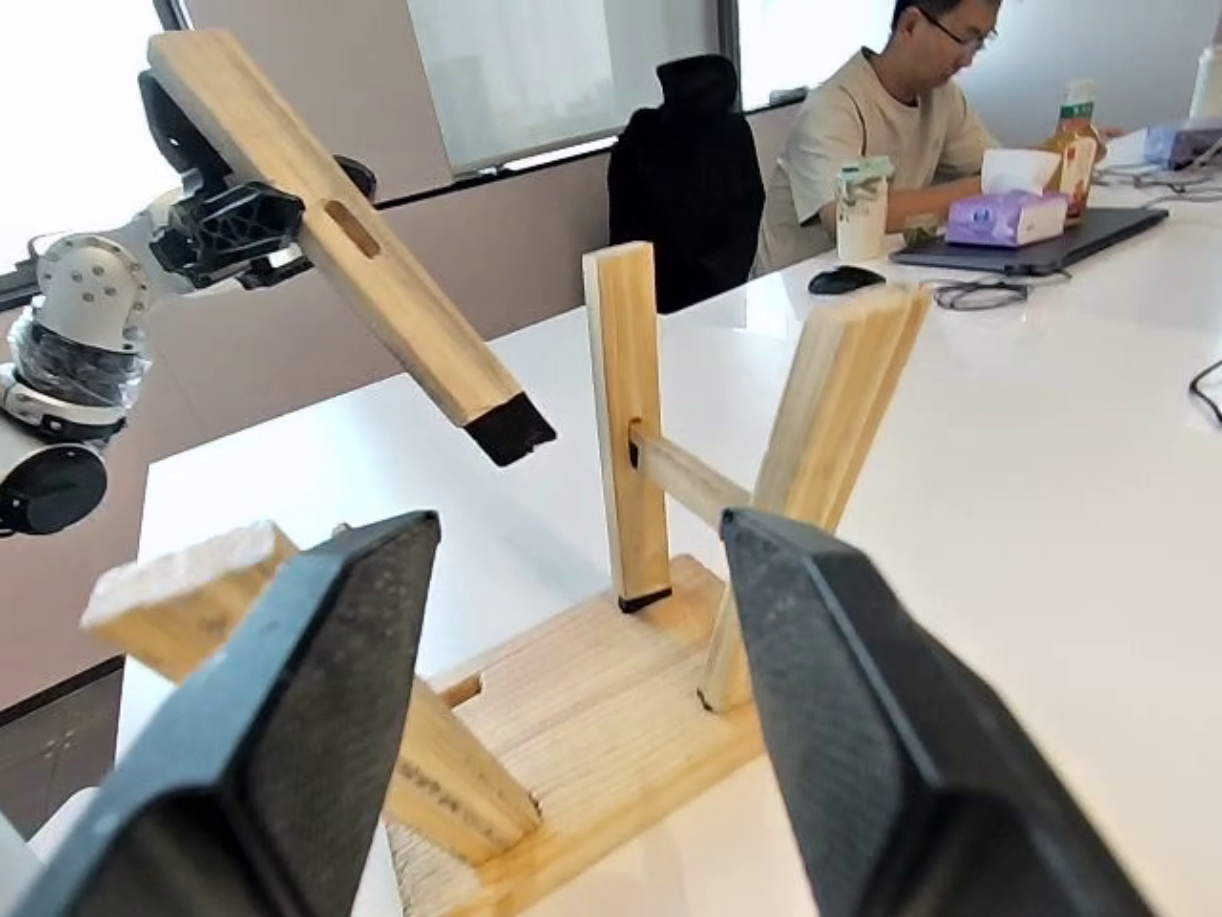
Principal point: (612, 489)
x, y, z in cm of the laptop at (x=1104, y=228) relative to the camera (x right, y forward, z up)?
[70.0, 80.1, 36.5]

